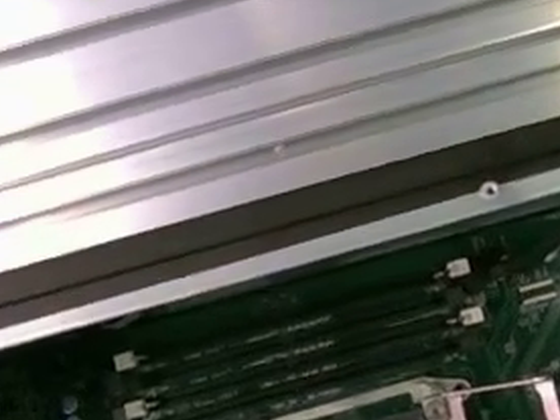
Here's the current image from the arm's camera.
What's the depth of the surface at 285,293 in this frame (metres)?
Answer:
0.35 m
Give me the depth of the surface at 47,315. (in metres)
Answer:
0.21 m
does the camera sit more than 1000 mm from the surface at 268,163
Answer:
No
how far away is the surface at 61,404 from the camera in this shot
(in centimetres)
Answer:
35 cm
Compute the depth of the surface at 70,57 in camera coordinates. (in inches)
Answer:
16 in
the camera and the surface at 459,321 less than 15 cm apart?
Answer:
No
